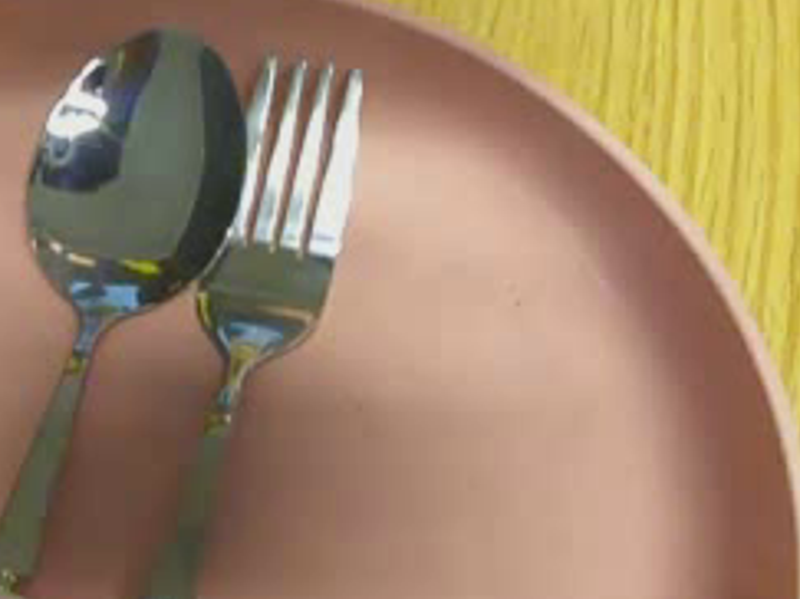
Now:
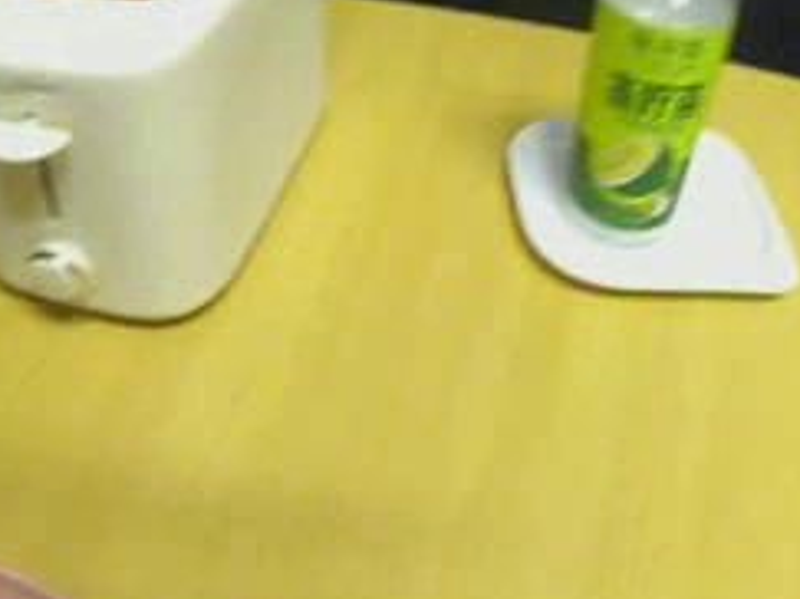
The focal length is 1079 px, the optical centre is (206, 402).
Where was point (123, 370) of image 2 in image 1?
out of view
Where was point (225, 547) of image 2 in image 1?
[688, 2]
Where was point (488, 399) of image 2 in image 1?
out of view
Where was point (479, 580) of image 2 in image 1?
out of view
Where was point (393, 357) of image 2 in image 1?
out of view
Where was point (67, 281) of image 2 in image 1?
out of view
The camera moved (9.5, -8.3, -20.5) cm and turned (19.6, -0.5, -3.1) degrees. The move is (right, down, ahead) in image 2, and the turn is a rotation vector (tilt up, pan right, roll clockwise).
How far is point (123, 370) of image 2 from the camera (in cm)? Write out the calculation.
Match in image 1: out of view, so can't triangulate
Depth by eye ≈ 48.6 cm
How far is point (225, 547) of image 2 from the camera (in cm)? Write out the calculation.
Match in image 1: (688, 2)
Lens distortion: too large to triangulate
Depth by eye ≈ 41.3 cm
